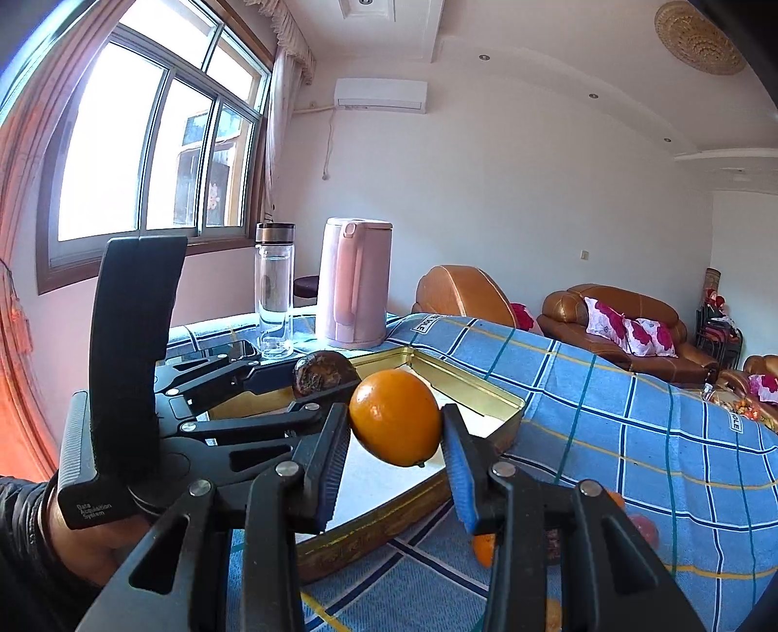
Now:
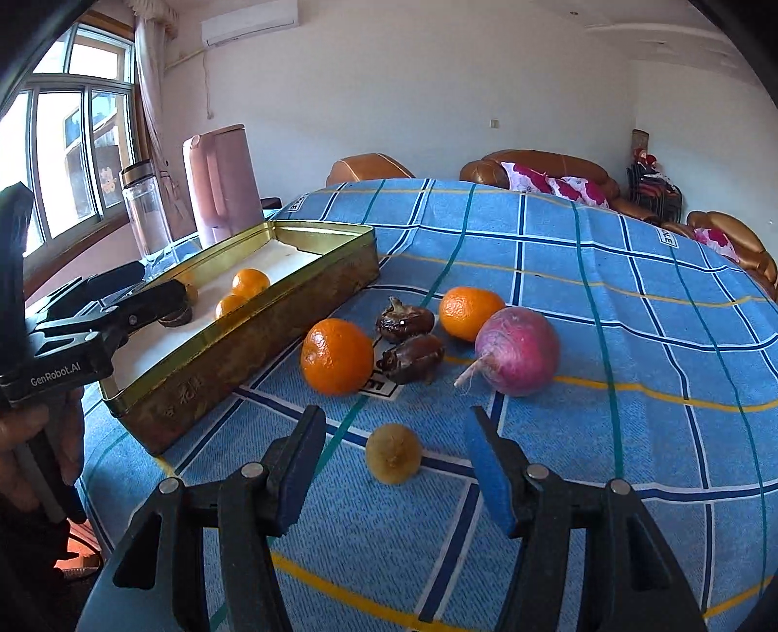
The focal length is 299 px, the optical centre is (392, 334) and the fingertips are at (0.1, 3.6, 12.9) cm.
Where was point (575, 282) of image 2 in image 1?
[661, 470]
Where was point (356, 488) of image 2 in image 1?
out of view
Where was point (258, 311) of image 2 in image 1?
[440, 482]
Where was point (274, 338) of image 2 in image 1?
[437, 499]
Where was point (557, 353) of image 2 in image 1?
[655, 548]
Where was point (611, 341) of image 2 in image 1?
[680, 530]
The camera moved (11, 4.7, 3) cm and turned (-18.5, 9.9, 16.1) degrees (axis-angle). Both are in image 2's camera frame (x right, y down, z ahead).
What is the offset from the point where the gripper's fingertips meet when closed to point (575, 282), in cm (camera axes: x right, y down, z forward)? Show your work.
In image 1: (661, 470)
Lens distortion: too large to triangulate
Depth ≈ 27.6 cm
Right of the camera ≈ 19.8 cm
Down from the camera ≈ -5.7 cm
Offset = (right, down, depth) − fingertips = (19.8, -5.7, 27.6) − (0.1, 3.6, 12.9) = (19.7, -9.3, 14.7) cm
Between the fingers? no
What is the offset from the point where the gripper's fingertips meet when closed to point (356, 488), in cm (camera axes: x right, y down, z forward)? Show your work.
In image 1: out of view, so can't triangulate
Depth ≈ 13.0 cm
Right of the camera ≈ -1.8 cm
Down from the camera ≈ 7.4 cm
Offset = (right, down, depth) − fingertips = (-1.8, 7.4, 13.0) − (0.1, 3.6, 12.9) = (-1.9, 3.8, 0.1) cm
Between the fingers? no
